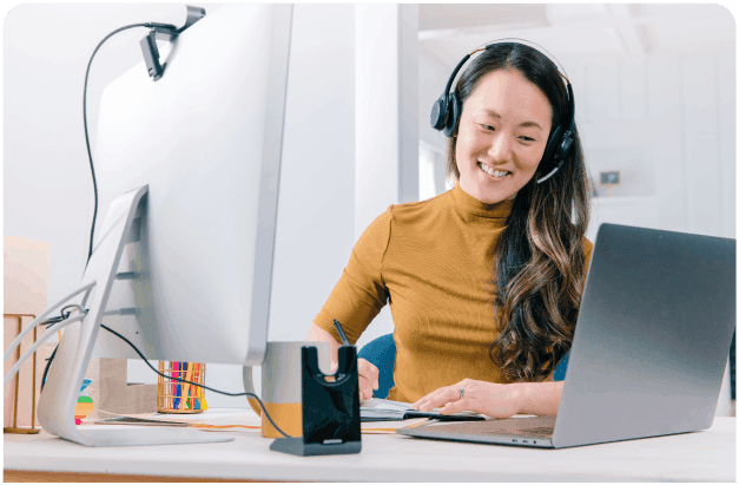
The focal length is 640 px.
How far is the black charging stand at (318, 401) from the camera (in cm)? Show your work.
Edge pixels: (311, 346), (311, 455)
Real size ≈ 10.6 cm
Size in the image = 455 - 346 = 109 px
Distance = focal length * real size / size in the image = 640 * 10.6 / 109 = 62.2 cm
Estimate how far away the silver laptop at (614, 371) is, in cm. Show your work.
Edge pixels: (398, 430), (708, 428)
Real size ≈ 32.6 cm
Size in the image = sqrt((708 - 398)^2 + (430 - 428)^2) = 310 px
Distance = focal length * real size / size in the image = 640 * 32.6 / 310 = 67.3 cm
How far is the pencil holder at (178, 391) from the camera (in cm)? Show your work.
Edge pixels: (182, 361), (182, 413)
Real size ≈ 8.8 cm
Size in the image = 413 - 361 = 52 px
Distance = focal length * real size / size in the image = 640 * 8.8 / 52 = 108.3 cm
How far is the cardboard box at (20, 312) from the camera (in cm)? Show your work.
Edge pixels: (25, 239), (25, 434)
Real size ≈ 27.5 cm
Size in the image = 434 - 239 = 195 px
Distance = focal length * real size / size in the image = 640 * 27.5 / 195 = 90.3 cm
